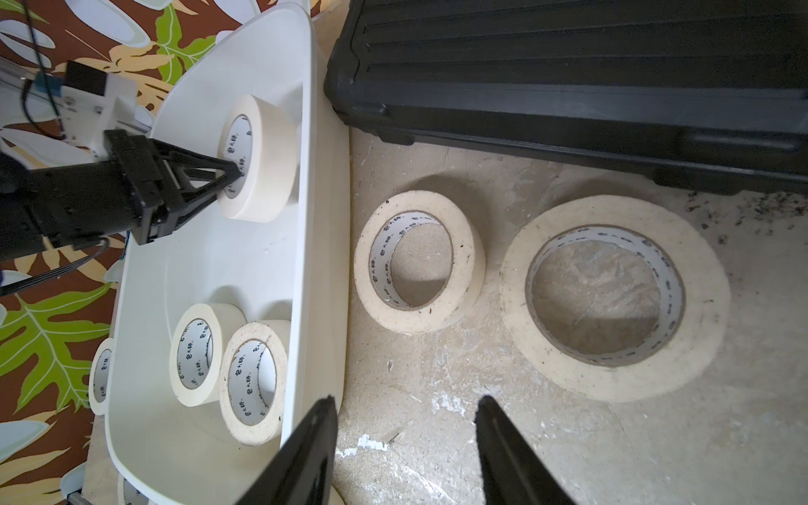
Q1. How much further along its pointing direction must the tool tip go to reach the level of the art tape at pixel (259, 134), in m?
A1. 0.226 m

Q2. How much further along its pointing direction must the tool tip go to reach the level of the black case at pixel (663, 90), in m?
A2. 0.099 m

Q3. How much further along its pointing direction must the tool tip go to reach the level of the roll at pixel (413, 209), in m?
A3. 0.174 m

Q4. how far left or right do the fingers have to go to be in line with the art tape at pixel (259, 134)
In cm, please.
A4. Left by 13.9 cm

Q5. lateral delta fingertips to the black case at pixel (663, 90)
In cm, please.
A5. Right by 13.0 cm

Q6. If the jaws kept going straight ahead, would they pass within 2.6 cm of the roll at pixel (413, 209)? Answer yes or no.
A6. Yes

